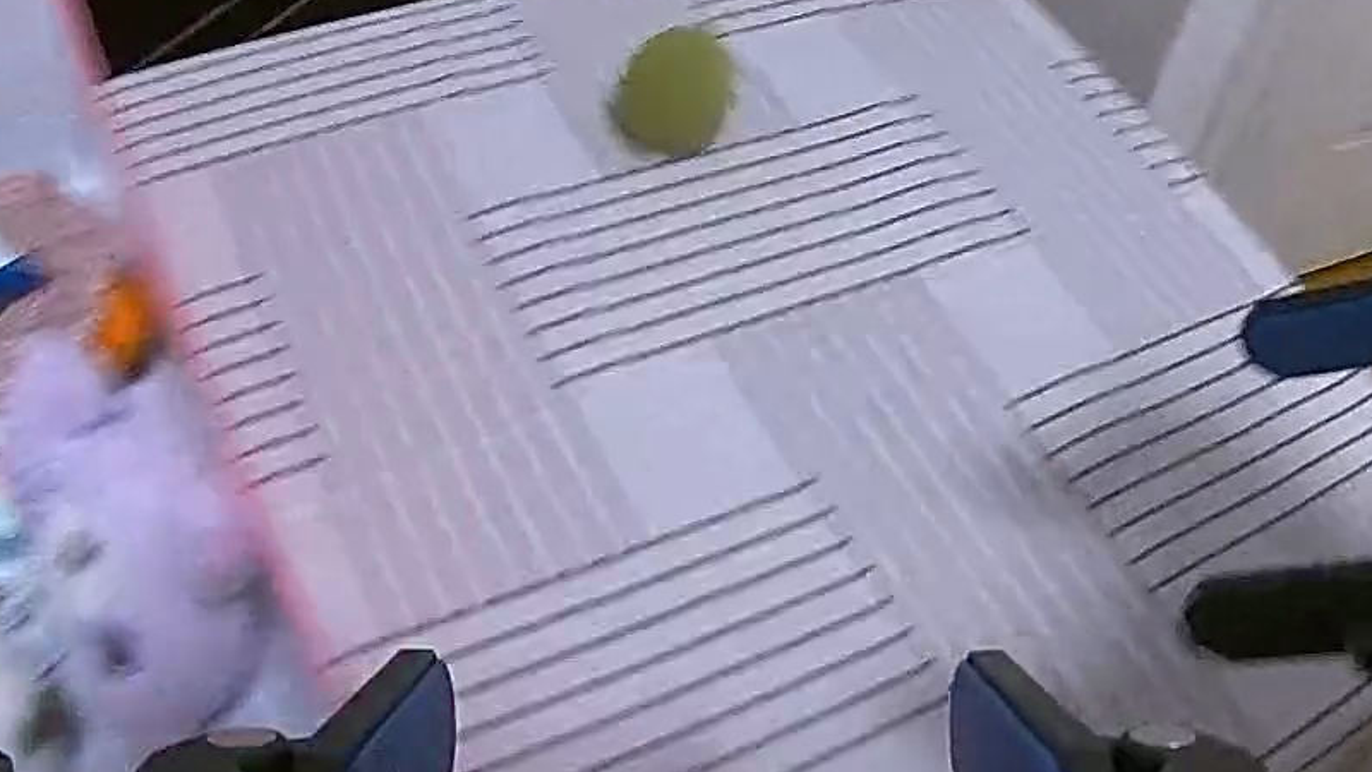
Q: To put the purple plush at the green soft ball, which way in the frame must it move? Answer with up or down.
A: Up
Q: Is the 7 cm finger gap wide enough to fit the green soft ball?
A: Yes
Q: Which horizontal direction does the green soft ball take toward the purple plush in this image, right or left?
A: Left
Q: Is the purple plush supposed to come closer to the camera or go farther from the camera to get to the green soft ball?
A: Farther
